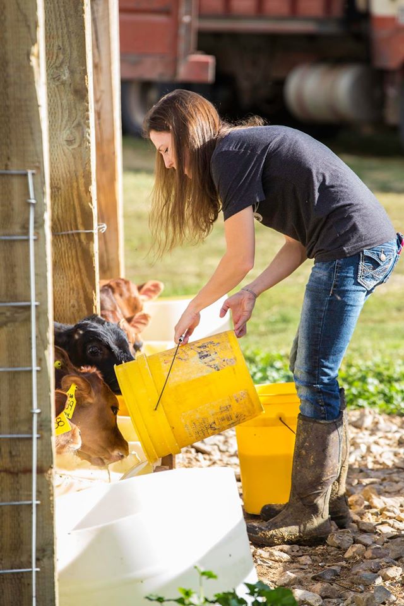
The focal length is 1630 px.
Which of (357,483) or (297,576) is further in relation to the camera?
(357,483)

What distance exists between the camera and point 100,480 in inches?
240

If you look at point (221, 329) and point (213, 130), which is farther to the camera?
point (221, 329)

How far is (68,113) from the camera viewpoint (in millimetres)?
6547

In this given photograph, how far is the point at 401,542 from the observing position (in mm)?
5946

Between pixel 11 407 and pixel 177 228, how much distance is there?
224 centimetres

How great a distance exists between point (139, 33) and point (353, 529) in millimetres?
16895

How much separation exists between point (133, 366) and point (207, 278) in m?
10.4

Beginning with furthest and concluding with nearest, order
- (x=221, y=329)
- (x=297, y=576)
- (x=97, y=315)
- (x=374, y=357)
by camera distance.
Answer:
(x=374, y=357)
(x=221, y=329)
(x=97, y=315)
(x=297, y=576)

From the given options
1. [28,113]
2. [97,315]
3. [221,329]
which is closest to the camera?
[28,113]

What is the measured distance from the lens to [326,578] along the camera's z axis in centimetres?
539

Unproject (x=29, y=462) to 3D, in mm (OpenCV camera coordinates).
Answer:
(-416, 385, 3932)

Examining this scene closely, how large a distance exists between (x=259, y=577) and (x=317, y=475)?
63 centimetres

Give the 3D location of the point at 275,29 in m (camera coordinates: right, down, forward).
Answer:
(1.28, -4.75, 28.21)

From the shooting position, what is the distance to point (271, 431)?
6.40 metres

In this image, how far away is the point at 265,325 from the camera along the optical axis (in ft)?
43.2

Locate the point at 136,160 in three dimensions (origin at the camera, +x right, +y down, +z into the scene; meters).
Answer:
(-1.07, -2.33, 26.49)

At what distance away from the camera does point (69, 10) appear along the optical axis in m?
6.29

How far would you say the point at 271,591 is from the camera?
3758 mm

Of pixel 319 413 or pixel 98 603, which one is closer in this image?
pixel 98 603

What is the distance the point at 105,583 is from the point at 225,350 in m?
1.68

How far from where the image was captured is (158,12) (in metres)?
22.2

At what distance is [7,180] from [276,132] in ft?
6.54
